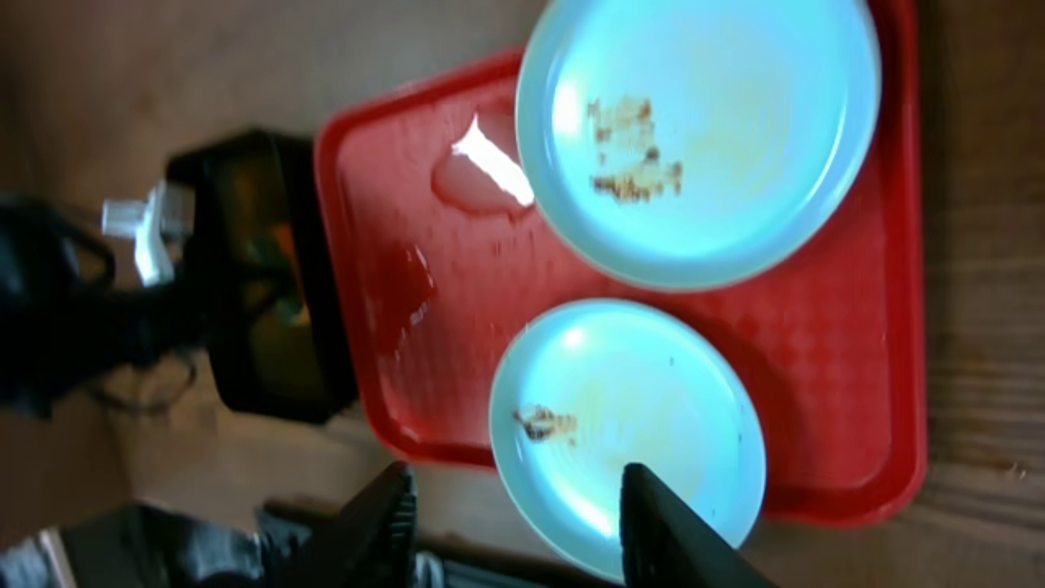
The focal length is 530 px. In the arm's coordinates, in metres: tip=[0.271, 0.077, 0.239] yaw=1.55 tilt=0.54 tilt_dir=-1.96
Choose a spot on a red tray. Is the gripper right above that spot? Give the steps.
Red tray: at (441, 280)
Spot straight below the gripper: (724, 267)
Offset right in the image ≈ -0.211 m
Offset up in the image ≈ -0.035 m
Image right, in the arm's axes = (cos(yaw), sin(yaw)) = (cos(1.55), sin(1.55)) = (0.021, 1.000)
Image up, in the arm's axes = (-sin(yaw), cos(yaw)) = (-1.000, 0.021)
Move = offset right · image right + offset up · image up = -0.211 · (0.021, 1.000) + (-0.035) · (-1.000, 0.021) = (0.031, -0.212) m
Goal = tip + move = (0.271, 0.077) + (0.031, -0.212) = (0.302, -0.135) m
Length of the move = √(0.031² + (-0.212)²) = 0.214 m
Lined up (within 0.02 m)? 0.214 ≥ 0.02, so no
